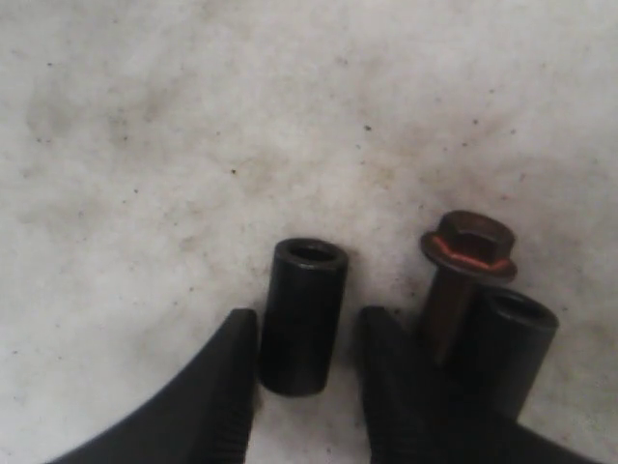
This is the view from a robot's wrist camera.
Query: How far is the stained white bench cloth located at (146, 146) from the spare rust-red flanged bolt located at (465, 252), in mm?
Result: About 78mm, straight-line.
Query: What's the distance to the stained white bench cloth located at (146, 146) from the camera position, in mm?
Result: I'd estimate 116mm.
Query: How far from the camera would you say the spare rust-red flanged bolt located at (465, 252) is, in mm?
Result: Roughly 95mm from the viewpoint.
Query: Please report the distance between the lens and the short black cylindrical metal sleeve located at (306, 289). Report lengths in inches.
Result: Looks like 4.0in.
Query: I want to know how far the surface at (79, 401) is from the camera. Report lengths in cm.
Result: It's about 13.9cm away.
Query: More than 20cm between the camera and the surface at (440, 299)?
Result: No
